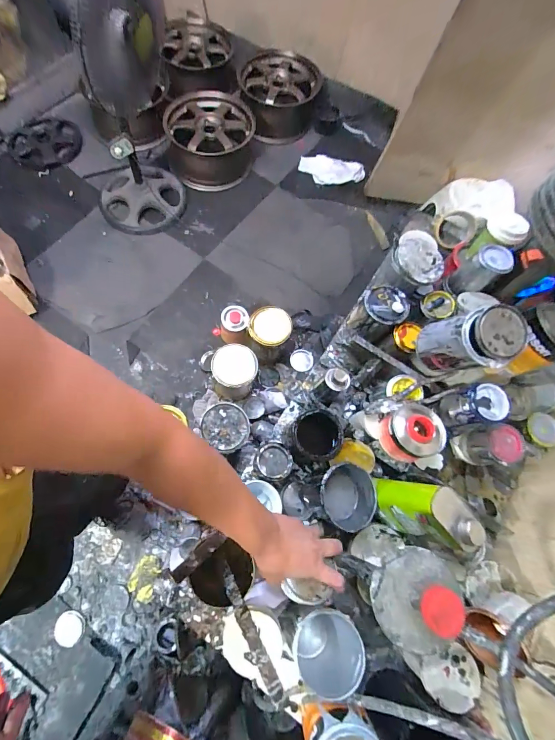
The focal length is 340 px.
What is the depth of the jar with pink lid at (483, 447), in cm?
66.2
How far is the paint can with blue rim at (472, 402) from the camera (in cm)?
62.7
